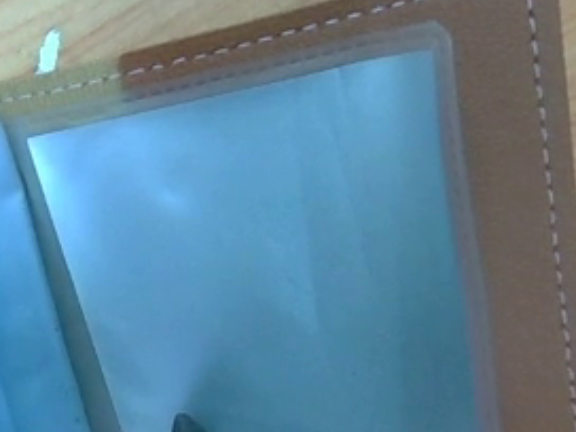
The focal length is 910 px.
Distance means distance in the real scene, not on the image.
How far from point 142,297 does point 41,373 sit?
20 mm

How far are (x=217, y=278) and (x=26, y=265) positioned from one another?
0.028 m

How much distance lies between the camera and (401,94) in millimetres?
132

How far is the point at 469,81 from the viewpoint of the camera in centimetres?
13.7

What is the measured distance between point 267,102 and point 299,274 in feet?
0.081

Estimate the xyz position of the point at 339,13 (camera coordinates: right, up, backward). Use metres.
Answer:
(0.006, 0.027, -0.132)

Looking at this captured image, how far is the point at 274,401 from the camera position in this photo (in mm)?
139

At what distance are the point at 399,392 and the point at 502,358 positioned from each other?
0.017m

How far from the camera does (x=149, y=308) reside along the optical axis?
0.437 ft

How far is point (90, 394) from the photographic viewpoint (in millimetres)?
136

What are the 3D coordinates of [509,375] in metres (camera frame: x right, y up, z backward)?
(0.033, -0.025, -0.150)

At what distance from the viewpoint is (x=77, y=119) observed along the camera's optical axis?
0.126 metres

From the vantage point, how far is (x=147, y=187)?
0.421ft

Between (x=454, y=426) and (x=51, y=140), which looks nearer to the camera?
(x=51, y=140)

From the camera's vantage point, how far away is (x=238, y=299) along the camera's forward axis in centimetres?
13.4

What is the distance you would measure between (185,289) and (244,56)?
3.4 centimetres

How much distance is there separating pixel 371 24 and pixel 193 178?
0.031 meters

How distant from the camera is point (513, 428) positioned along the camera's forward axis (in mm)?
152

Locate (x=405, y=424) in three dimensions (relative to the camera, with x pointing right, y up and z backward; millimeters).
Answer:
(17, -32, -144)

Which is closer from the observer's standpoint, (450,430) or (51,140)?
(51,140)
